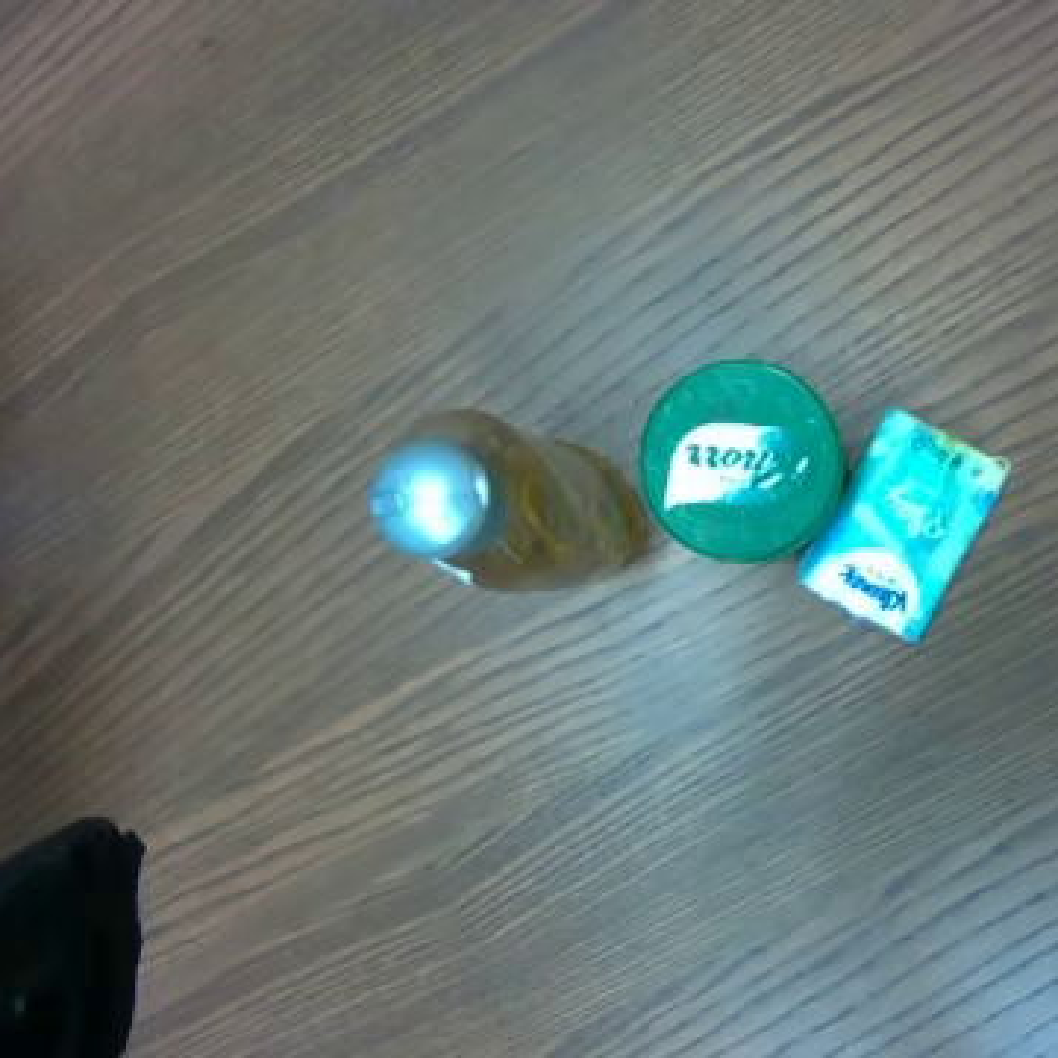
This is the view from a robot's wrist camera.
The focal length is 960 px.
What would you say the width of the green-lidded jar @ (745, 459) is (centimetres)?
To grasp the green-lidded jar @ (745, 459), the gripper must open about 6.3 centimeters.
So which is further, the green-lidded jar @ (745, 459) or the teal wipes packet?
Seen from the camera, of the green-lidded jar @ (745, 459) and the teal wipes packet the further one is the teal wipes packet.
